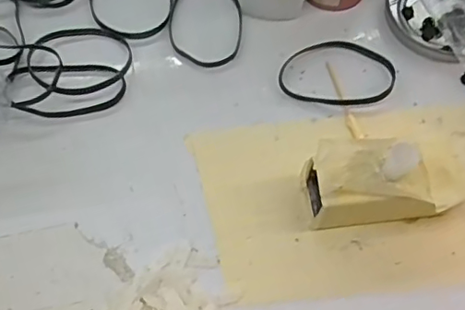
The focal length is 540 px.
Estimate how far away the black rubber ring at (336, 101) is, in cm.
33.8
